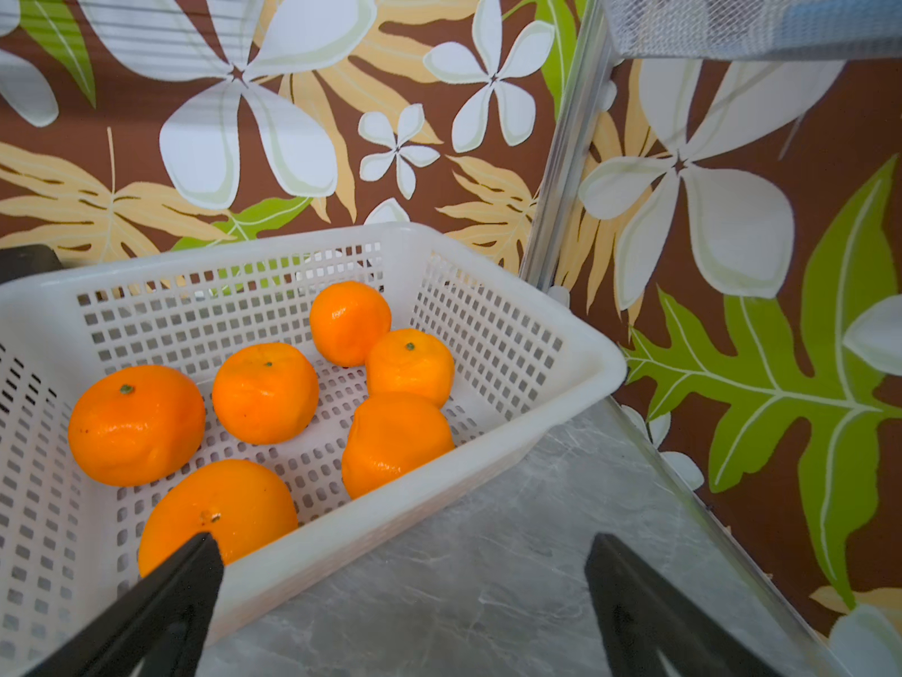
> From the tips of the fingers, how far forward along the approach axis is the basket seen at (588,356)?
Options: 4.0 centimetres | 15.3 centimetres | 7.8 centimetres | 2.0 centimetres
15.3 centimetres
> What direction, left or right, puts the gripper in line with the basket seen at (588,356)?
Options: left | right
right
